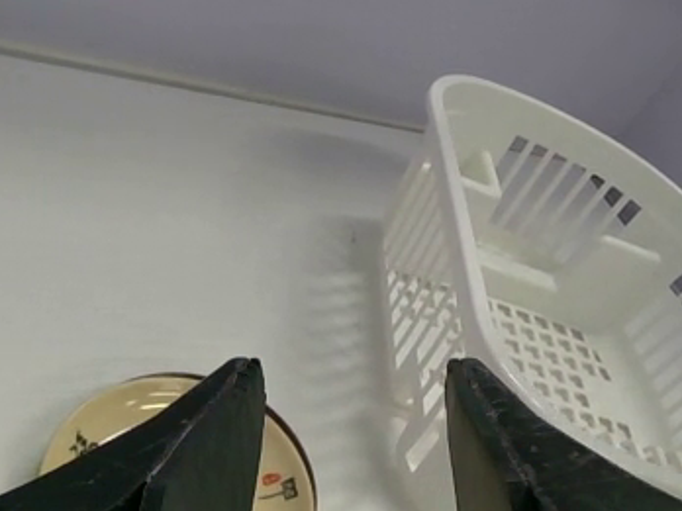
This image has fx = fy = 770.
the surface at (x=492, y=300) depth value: 71.2 centimetres
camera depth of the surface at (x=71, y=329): 50.0 centimetres
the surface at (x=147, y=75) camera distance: 74.3 centimetres
